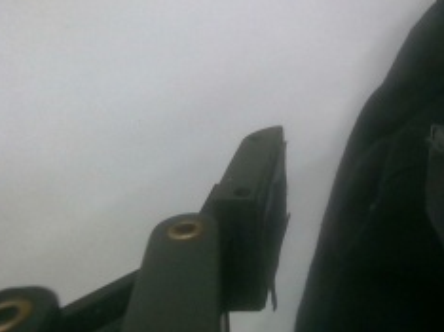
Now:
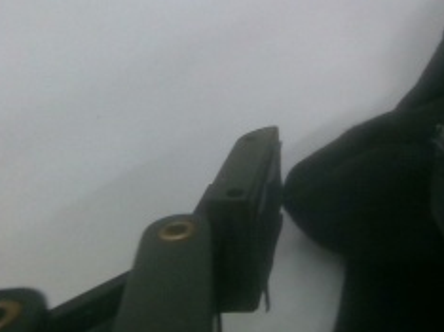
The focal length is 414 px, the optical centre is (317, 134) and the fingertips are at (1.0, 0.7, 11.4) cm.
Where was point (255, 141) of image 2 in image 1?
[260, 140]
